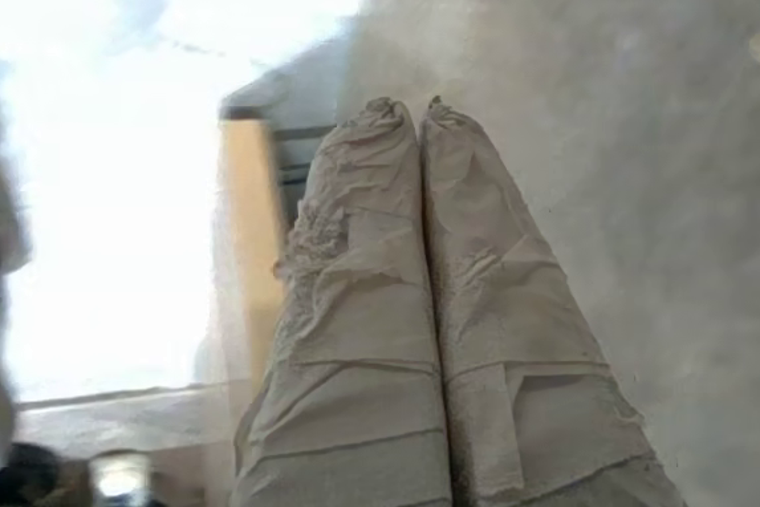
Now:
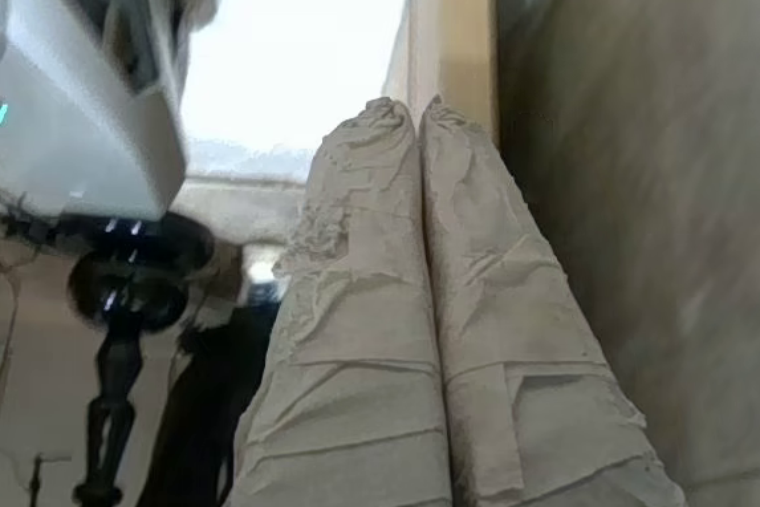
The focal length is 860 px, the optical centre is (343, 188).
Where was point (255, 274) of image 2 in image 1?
[106, 487]
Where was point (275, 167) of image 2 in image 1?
[112, 383]
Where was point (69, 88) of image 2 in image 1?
out of view
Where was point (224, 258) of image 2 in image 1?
[73, 475]
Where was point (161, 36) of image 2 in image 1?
out of view
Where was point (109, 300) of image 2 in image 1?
out of view
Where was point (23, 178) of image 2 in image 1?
out of view
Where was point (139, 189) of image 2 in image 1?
out of view
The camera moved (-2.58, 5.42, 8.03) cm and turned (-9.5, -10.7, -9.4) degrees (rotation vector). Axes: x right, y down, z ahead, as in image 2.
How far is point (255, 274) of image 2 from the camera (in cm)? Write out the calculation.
In image 1: (106, 487)
Lens distortion: small
Without the rotation = (106, 487) rotated by (9.5, 10.7, 9.4) degrees = (247, 301)
Disparity in y = 301 - 274 = 27 px
Pixels from centre = 301 - 188 = 113 px
Depth = (focal length * move down - pixels from centre * move ahead) / disparity = (860 * 5.42 - 113 * 8.03) / 27 = (4661.2 - 907.39) / 27 = 3753.81 / 27 = 139.0 cm
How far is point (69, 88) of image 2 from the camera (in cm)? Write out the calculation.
In image 1: out of view, so can't triangulate
Depth ≈ 63.4 cm
